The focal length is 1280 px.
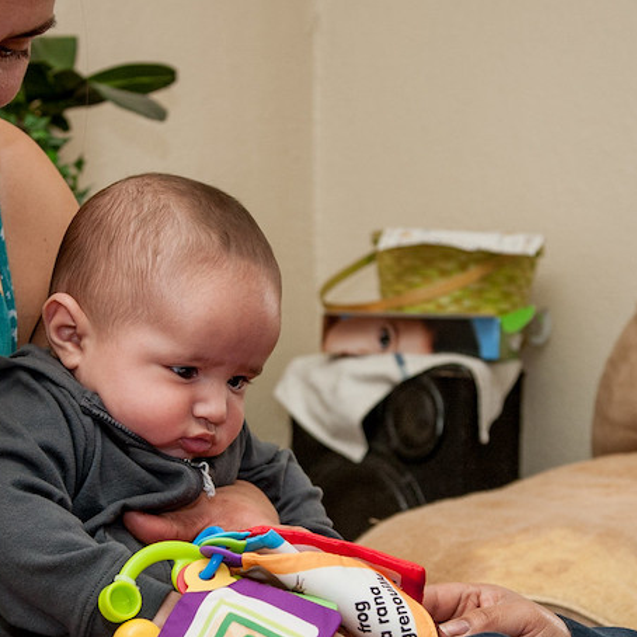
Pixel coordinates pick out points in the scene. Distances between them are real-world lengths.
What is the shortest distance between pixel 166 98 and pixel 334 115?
71cm

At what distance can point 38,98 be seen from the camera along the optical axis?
2773 mm

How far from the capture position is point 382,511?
3032 mm

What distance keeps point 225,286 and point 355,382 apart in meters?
1.90

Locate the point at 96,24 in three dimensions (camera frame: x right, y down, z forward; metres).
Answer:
(-0.55, -0.72, 3.25)

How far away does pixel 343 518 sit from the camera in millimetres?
3135

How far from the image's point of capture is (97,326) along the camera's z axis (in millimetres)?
1252

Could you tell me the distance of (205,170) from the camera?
358cm

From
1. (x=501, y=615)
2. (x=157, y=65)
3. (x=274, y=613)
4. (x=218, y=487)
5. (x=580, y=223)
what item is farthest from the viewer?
(x=580, y=223)

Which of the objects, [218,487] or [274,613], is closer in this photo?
[274,613]

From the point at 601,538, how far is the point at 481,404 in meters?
1.11

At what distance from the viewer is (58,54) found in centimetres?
271

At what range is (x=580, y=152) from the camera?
139 inches

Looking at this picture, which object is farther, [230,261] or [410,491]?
[410,491]

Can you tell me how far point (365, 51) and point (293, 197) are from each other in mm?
488

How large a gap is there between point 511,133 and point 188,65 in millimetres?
921

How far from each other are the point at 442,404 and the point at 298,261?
3.54 feet

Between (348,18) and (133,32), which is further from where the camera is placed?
(348,18)

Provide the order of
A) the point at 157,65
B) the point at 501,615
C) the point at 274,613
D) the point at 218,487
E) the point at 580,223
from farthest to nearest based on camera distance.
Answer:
1. the point at 580,223
2. the point at 157,65
3. the point at 218,487
4. the point at 501,615
5. the point at 274,613

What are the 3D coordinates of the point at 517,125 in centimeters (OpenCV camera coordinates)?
(56, -54, 365)

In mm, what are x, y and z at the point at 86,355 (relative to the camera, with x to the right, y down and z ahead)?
(-225, 37, 1249)

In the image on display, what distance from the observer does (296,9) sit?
394 cm

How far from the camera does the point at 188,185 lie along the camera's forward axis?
133 centimetres
